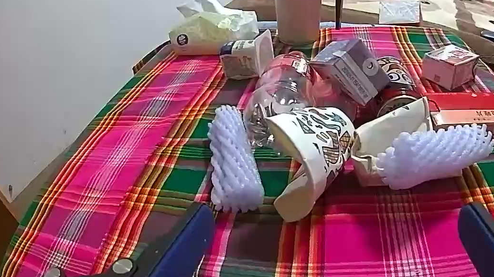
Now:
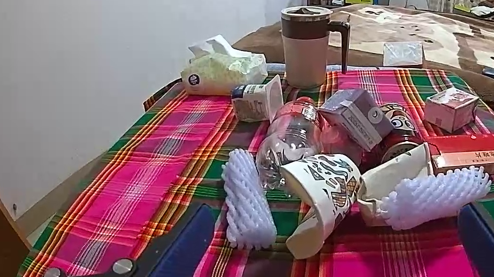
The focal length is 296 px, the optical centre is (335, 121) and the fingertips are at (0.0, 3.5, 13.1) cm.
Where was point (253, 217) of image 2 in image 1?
[239, 176]
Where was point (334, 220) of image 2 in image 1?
[326, 179]
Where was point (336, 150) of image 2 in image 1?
[328, 105]
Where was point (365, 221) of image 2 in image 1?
[359, 180]
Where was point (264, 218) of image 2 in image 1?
[250, 177]
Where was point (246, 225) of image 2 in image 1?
[231, 186]
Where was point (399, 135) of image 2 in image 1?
[395, 88]
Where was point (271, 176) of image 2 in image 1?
[259, 132]
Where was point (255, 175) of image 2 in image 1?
[242, 132]
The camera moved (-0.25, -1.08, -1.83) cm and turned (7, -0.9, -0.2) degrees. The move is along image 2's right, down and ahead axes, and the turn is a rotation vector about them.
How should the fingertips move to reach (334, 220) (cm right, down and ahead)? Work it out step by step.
Match in image 1: (326, 179)
Lens distortion: small
Corrected for the turn = (326, 179) rotated by (-7, 0.9, 0.2) degrees = (330, 218)
Disparity in x = 330 - 334 = -4 px, too small to triangulate
Estimated depth ≈ 20.1 cm
Right of the camera ≈ 0.0 cm
Down from the camera ≈ 7.1 cm
Offset = (right, down, depth) - fingertips = (0.0, 7.1, 20.1) - (0.0, 3.5, 13.1) = (0.0, 3.6, 7.0) cm
If I closed now, would that point be between the fingertips? no
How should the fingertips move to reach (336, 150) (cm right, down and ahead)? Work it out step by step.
Match in image 1: (328, 105)
Lens distortion: small
Corrected for the turn = (328, 105) rotated by (-7, 0.9, 0.2) degrees = (333, 141)
Disparity in y = 141 - 150 = -9 px, too small to triangulate
Estimated depth ≈ 28.1 cm
Right of the camera = (x - centre x) · depth / focal length = (336 - 335) · 28.1 / 296 = 0.1 cm
Down from the camera = (y - centre y) · depth / focal length = (150 - 121) · 28.1 / 296 = 2.8 cm
Offset = (right, down, depth) - fingertips = (0.1, 2.8, 28.1) - (0.0, 3.5, 13.1) = (0.1, -0.7, 15.0) cm
If I closed now, would that point be between the fingertips? no
